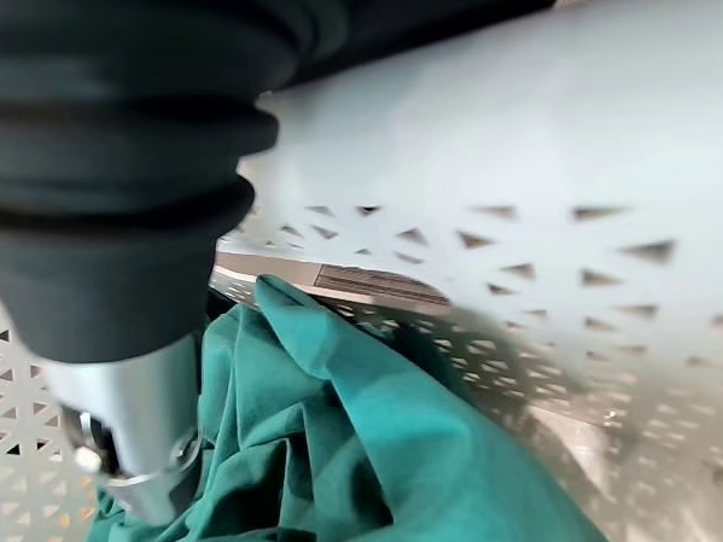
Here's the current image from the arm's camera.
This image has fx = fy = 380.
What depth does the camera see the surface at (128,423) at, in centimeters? Estimated at 7.4 cm.
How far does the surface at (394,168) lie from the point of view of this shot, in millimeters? Around 65 mm.
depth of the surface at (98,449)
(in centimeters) It's roughly 7.7 cm from the lens.
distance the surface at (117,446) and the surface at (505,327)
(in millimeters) Around 94 mm, point to point.
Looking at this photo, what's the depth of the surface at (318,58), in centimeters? I'd estimate 6.2 cm.
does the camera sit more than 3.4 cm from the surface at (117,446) Yep.
